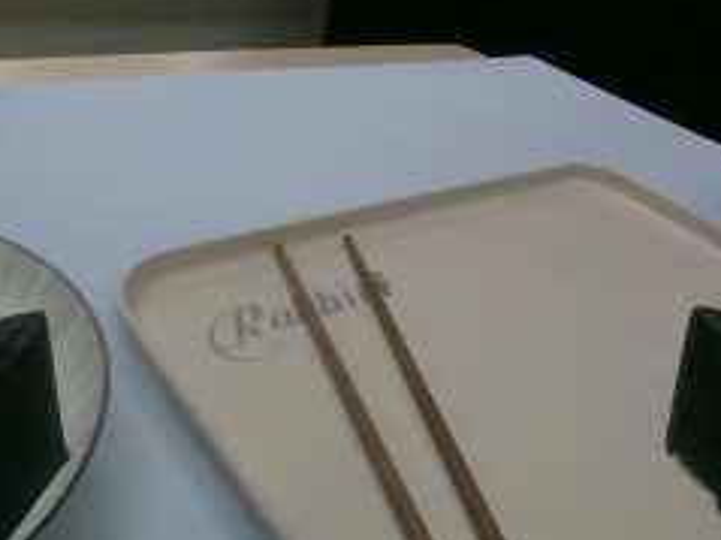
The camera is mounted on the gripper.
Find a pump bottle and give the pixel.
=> no pump bottle in view
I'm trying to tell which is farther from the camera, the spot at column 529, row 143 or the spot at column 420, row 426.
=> spot at column 529, row 143
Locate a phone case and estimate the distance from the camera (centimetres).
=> phone case not found
